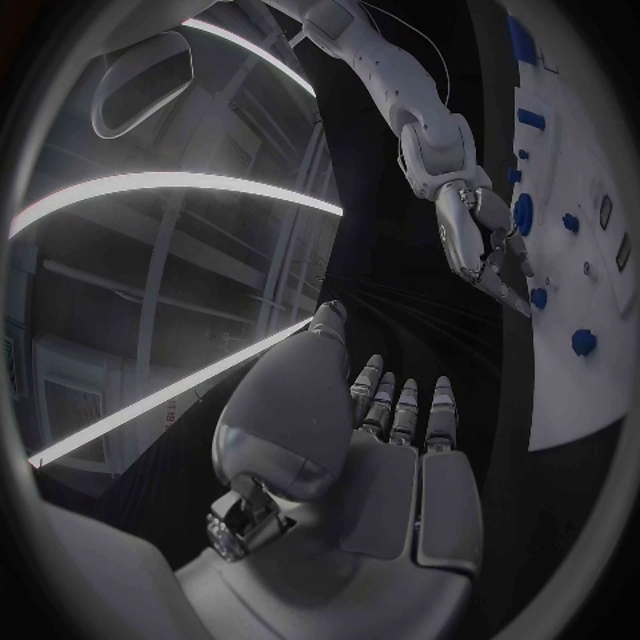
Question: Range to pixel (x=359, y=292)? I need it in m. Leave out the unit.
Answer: 1.239

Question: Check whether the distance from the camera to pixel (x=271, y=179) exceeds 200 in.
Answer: No

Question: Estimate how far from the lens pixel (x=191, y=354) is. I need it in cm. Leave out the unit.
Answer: 194.4

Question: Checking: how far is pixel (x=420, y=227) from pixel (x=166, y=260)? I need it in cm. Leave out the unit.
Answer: 237.1

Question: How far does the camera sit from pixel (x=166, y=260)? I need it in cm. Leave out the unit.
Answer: 144.5

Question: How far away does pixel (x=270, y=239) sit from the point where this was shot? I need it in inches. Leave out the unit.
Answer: 90.4

